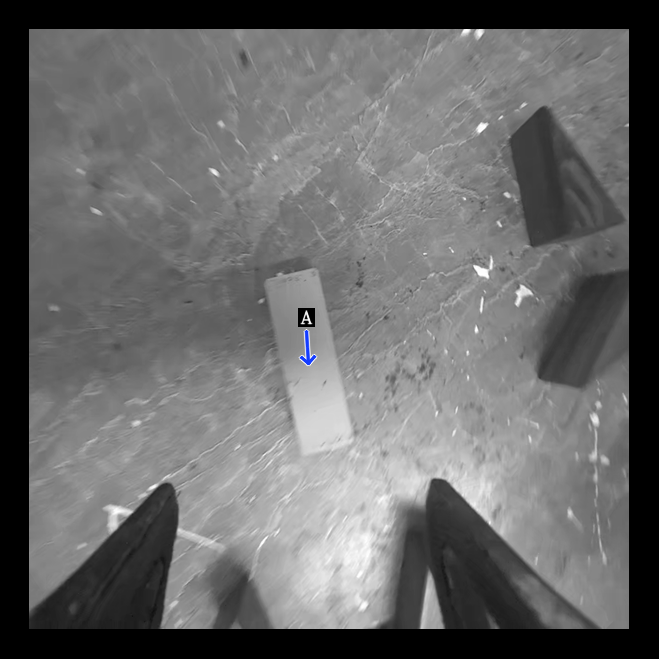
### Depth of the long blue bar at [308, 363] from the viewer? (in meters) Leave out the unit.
0.170

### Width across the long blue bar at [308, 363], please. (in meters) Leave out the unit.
0.029

